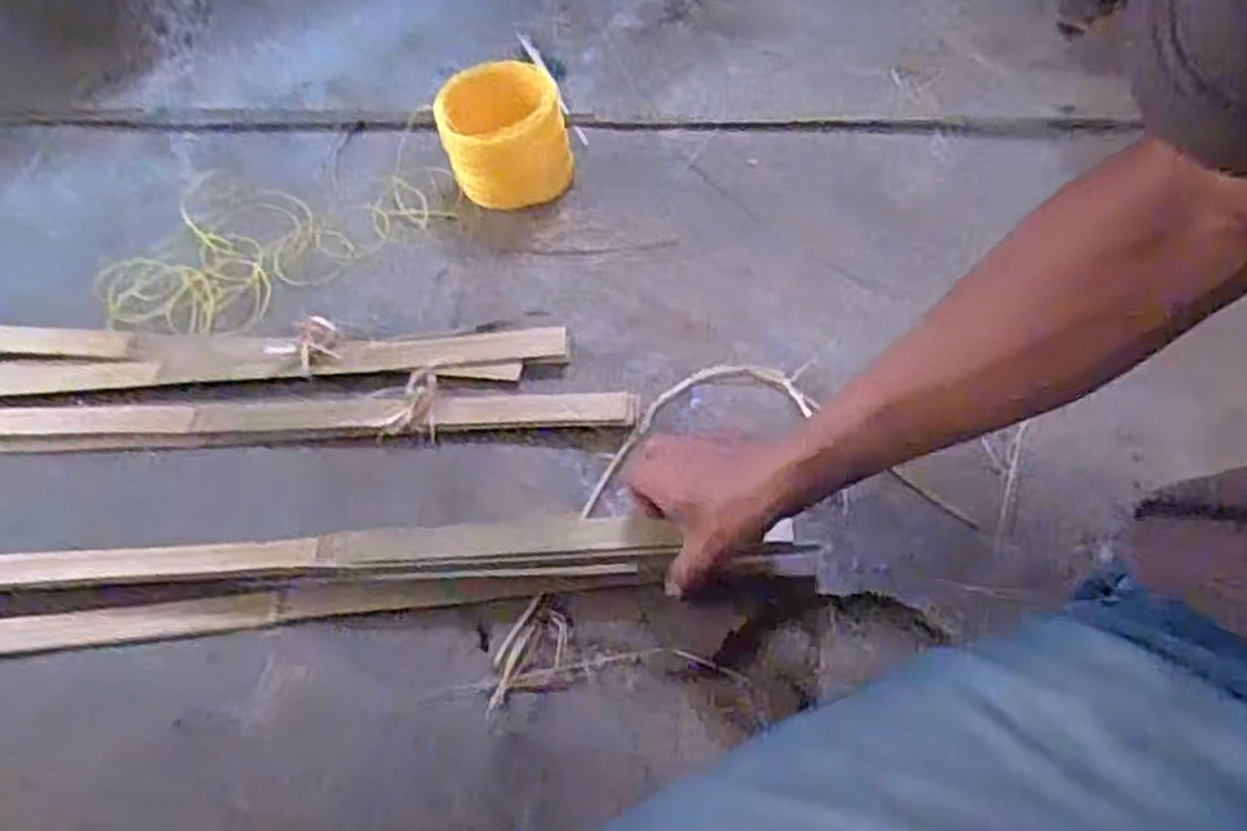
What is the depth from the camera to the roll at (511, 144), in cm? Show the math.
Opposite edges: (503, 60), (503, 210)
Real size across the line of sight ≈ 12.4 cm
Apparent size = 210 - 60 = 150 px
Focal length ≈ 910 px
Depth = focal length · real size / apparent size = 910 · 12.4 / 150 = 75.2 cm
